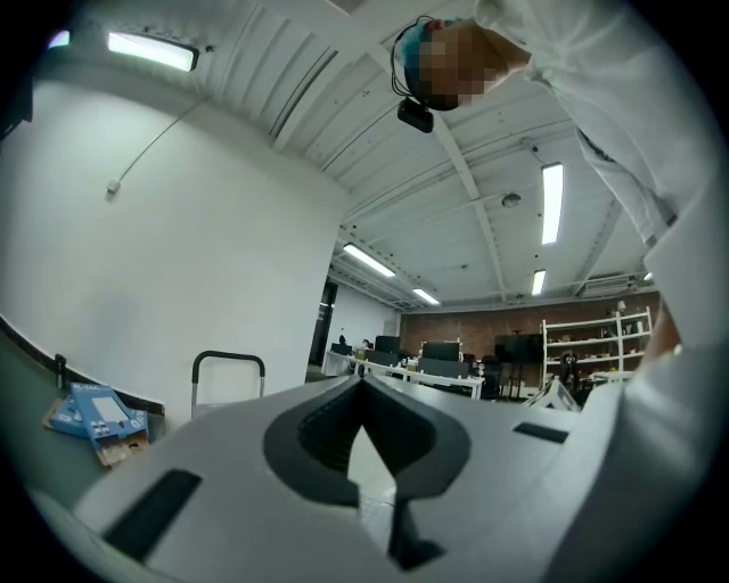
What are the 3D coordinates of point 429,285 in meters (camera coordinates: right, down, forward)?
(1.741, -0.190, 4.456)

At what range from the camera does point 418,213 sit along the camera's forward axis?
216.6 centimetres

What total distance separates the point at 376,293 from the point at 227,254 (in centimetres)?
422.0

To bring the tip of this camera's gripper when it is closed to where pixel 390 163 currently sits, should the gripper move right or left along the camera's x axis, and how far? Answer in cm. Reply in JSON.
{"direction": "right", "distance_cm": 25.1}

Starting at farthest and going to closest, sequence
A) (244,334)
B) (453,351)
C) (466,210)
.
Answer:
(453,351) > (466,210) > (244,334)

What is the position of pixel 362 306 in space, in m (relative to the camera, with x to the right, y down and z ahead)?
(-0.073, 0.447, 5.215)

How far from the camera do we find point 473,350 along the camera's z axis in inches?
172.21

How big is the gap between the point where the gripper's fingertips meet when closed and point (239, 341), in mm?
1300

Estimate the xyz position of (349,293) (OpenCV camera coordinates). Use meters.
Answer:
(-0.464, 0.028, 4.940)

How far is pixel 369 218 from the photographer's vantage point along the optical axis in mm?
2417

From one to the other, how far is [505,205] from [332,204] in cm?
178.2

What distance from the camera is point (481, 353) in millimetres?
4218

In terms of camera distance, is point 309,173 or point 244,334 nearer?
point 244,334

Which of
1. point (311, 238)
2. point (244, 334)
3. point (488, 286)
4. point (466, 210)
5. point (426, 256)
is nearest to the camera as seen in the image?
point (244, 334)

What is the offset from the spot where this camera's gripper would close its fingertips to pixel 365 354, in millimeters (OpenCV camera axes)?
(-10, 1238, 3318)

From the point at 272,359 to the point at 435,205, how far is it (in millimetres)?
2410

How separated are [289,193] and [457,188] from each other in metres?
1.776

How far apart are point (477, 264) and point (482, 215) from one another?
162.9 cm

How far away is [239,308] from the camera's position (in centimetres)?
104.7

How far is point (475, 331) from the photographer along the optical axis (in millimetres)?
4502

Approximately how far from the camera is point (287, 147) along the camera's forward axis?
1.361 metres

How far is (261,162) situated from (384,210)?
157.0 centimetres

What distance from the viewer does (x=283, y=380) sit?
1205mm

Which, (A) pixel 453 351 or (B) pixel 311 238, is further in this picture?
(A) pixel 453 351

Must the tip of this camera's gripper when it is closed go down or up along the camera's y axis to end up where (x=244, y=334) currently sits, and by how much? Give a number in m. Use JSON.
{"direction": "down", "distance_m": 0.242}

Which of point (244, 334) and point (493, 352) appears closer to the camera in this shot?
point (244, 334)

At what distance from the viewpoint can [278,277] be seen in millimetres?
1274
